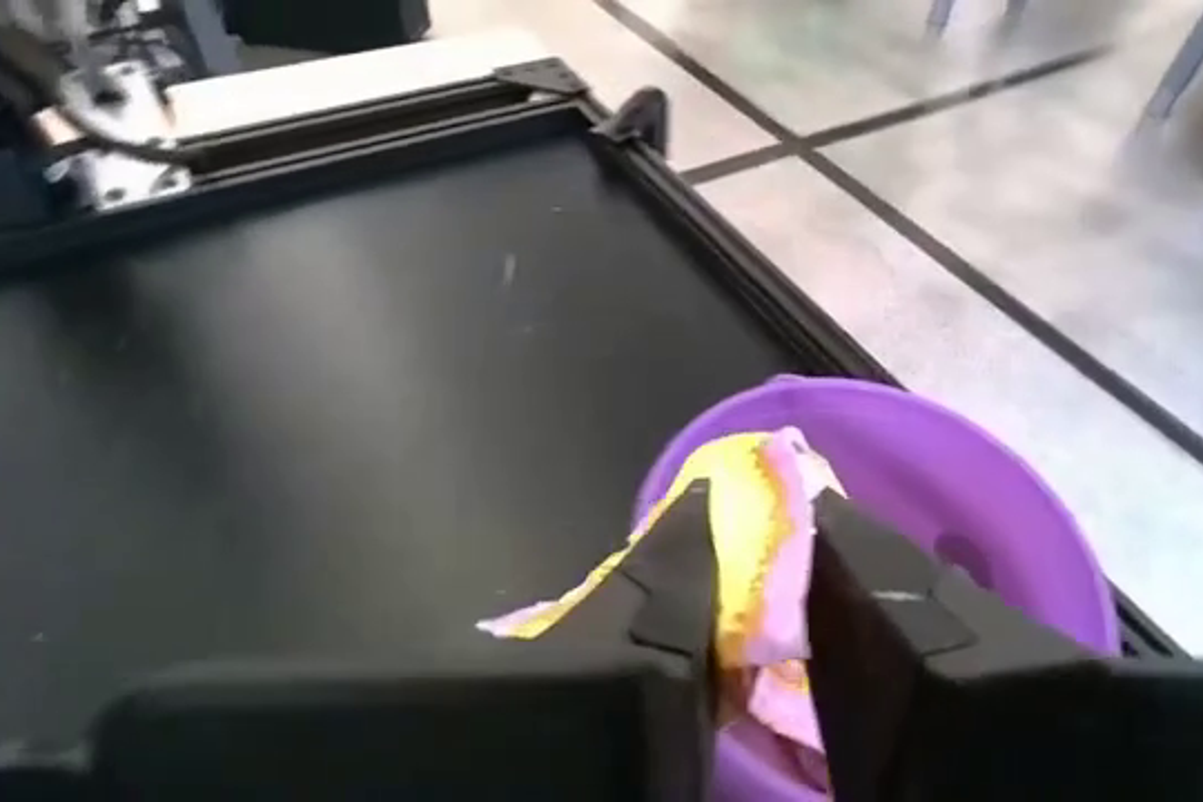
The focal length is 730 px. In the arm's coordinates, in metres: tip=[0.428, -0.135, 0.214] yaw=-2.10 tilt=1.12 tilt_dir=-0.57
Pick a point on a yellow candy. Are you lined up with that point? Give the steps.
Yellow candy: pixel (756, 546)
Where the gripper would land if lowered vertically: (751, 520)
Error right in the image ≈ -0.003 m
Error up in the image ≈ -0.015 m
Image right, in the arm's axes = (cos(yaw), sin(yaw)) = (cos(-2.10), sin(-2.10)) = (-0.505, -0.863)
Image up, in the arm's axes = (-sin(yaw), cos(yaw)) = (0.863, -0.505)
Move = error right * image right + error up * image up = -0.003 * (-0.505, -0.863) + (-0.015) * (0.863, -0.505) = (-0.011, 0.010) m
Goal = tip + move = (0.428, -0.135) + (-0.011, 0.010) = (0.417, -0.125) m
Distance to move = sqrt((-0.011)^2 + 0.010^2) = 0.015 m
Lined up (within 0.02 m)? 0.015 < 0.02, so yes
